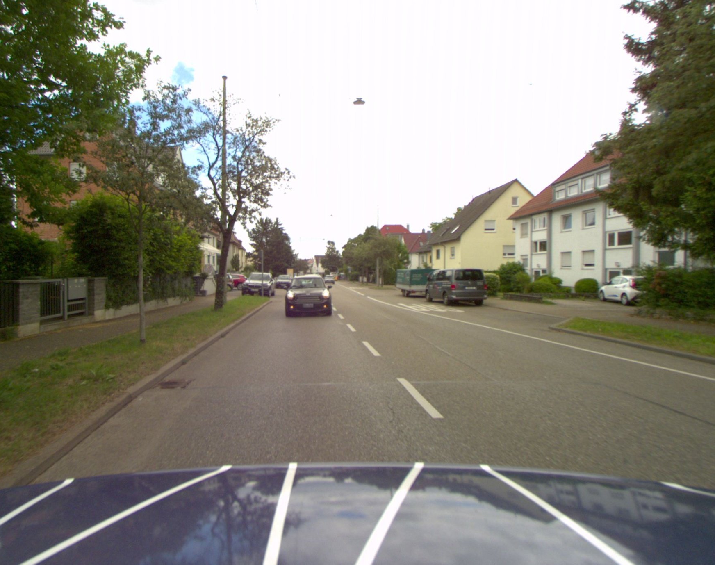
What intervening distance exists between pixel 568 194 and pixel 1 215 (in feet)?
109

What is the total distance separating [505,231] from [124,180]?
140 feet

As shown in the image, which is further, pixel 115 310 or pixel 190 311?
pixel 190 311

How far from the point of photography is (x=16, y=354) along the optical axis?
6.10 meters

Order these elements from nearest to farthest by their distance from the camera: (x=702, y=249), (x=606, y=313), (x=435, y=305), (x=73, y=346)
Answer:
(x=73, y=346) → (x=702, y=249) → (x=606, y=313) → (x=435, y=305)

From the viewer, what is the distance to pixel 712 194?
11.0 m

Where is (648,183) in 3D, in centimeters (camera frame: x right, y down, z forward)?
(928, -324, 1408)

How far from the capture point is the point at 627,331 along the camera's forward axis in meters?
11.3

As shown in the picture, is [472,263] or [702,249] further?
[472,263]

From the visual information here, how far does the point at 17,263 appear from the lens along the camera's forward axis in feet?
30.1

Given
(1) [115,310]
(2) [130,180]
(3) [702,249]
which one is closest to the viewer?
(2) [130,180]

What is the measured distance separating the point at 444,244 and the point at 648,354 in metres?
40.4

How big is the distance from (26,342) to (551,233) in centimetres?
3335

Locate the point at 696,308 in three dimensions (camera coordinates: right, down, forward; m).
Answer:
(9.54, 0.74, 12.75)

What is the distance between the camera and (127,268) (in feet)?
35.9

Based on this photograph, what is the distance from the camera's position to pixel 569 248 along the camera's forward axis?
30.3 metres

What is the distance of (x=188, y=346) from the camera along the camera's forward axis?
786 centimetres

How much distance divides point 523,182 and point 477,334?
1480 inches

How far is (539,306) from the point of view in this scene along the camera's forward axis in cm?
1968

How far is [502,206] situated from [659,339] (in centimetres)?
3569

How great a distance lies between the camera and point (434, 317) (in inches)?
580

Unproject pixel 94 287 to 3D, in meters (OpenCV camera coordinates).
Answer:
(-7.59, 0.15, 9.56)

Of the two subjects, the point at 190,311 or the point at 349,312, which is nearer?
the point at 190,311
